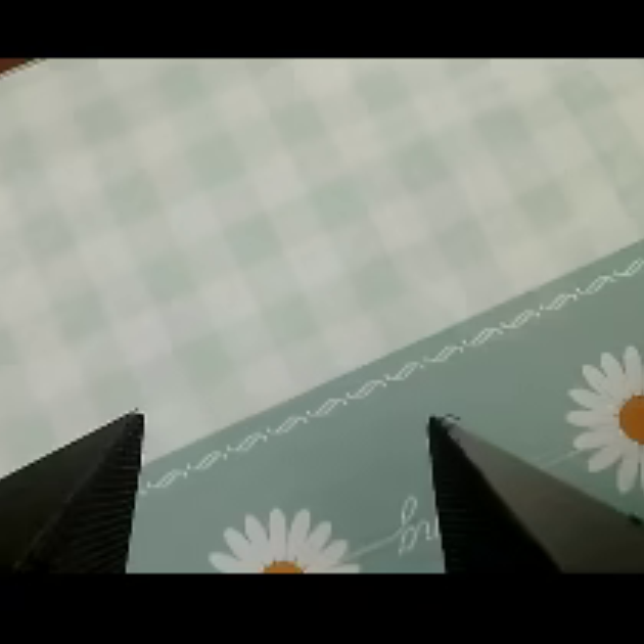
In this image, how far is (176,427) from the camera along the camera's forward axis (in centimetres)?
57.6

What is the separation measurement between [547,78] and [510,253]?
16.2 centimetres

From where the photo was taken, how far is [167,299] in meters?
0.596

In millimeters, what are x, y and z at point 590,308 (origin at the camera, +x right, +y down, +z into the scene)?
(219, -11, 610)

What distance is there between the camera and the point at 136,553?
1.820 feet

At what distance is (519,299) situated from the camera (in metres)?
0.608

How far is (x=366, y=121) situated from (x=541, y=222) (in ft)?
0.557

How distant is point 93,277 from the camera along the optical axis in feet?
1.960

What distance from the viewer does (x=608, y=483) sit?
0.583 meters

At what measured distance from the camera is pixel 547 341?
60.3 centimetres

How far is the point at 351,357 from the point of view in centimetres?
59.2

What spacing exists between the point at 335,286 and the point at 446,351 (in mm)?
103

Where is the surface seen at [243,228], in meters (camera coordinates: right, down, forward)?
(-0.065, -0.078, 0.610)

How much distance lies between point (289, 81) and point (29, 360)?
0.320m

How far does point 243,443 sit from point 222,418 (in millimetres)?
26

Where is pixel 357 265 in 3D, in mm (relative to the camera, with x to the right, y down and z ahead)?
(29, -47, 607)

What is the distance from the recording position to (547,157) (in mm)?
631

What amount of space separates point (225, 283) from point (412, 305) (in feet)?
0.503
